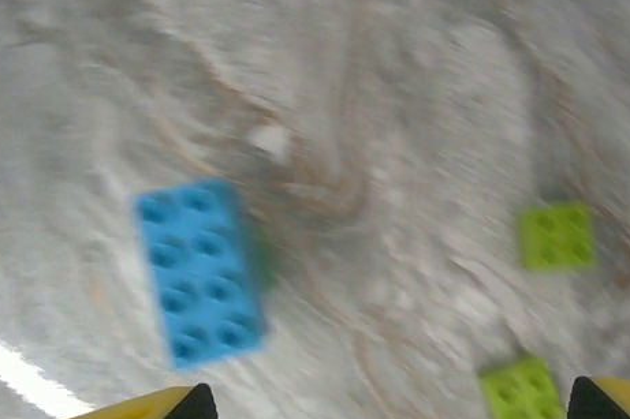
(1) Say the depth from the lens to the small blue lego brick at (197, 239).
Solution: 7.3 in
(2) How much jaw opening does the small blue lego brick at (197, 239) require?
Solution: 1.3 in
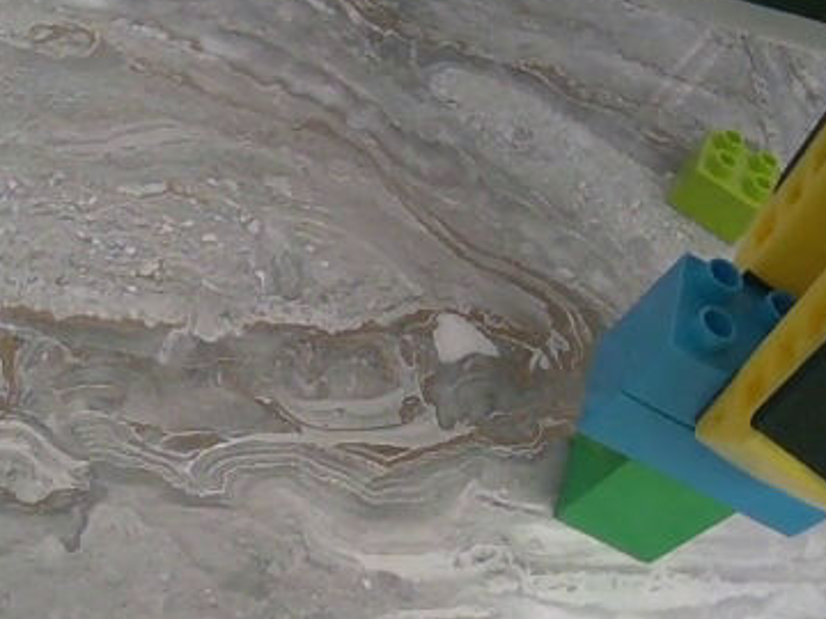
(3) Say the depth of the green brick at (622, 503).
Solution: 9.5 in
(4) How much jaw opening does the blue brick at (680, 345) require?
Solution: 1.5 in
